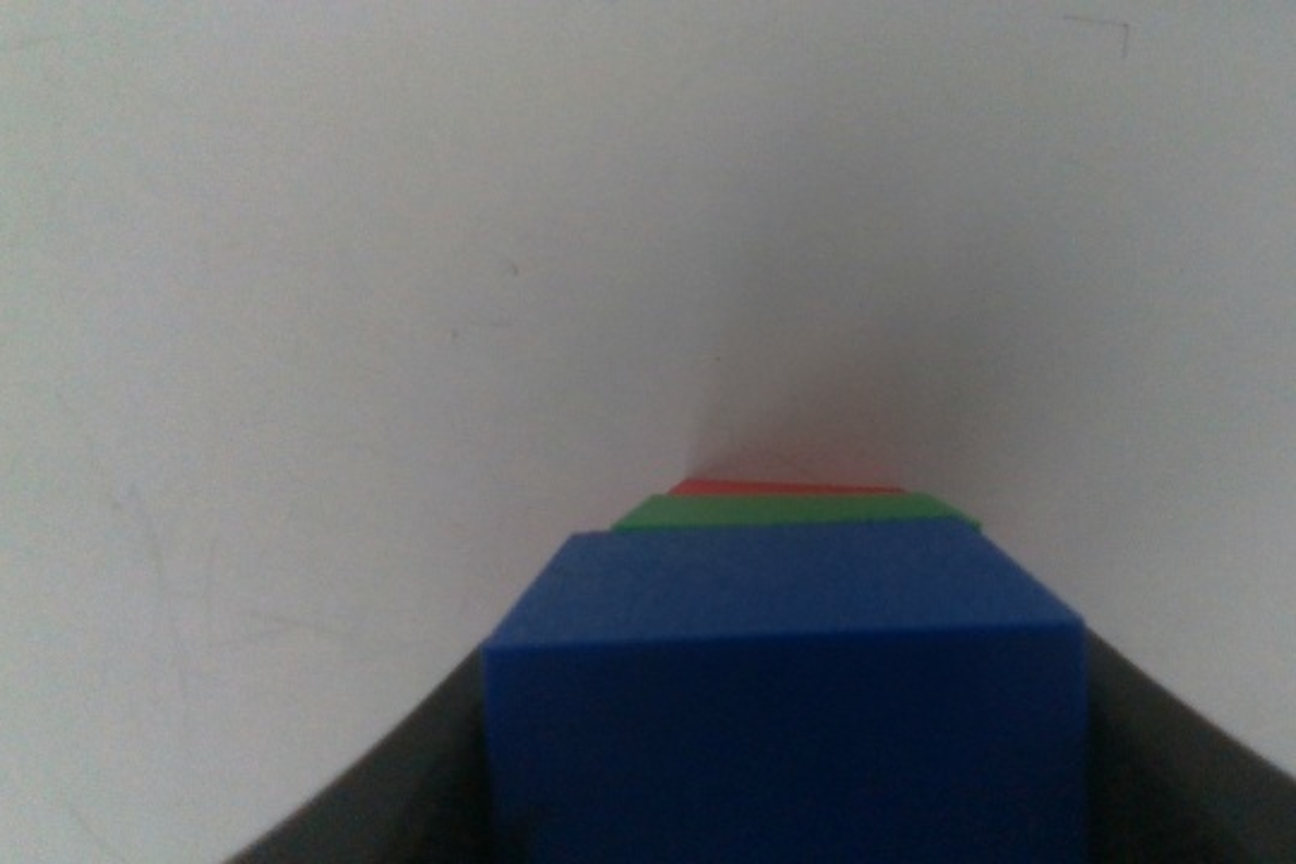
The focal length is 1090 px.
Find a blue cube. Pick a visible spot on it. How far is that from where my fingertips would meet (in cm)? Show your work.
Where the fingertips would meet: at (793, 715), depth ≈ 11.9 cm
Blue cube: at (788, 692), depth ≈ 10.8 cm
Forward = object depth - fingertip depth = 10.8 - 11.9 = -1.1 cm
Right of the fingertips ≈ -0.1 cm
Down from the fingertips ≈ -0.5 cm
Distance = √(forward² + right² + down²) = √((-1.1)² + (-0.1)² + (-0.5)²) = 1.2 cm
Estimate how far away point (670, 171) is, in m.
0.24
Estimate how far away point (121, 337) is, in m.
0.24
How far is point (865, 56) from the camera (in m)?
0.24
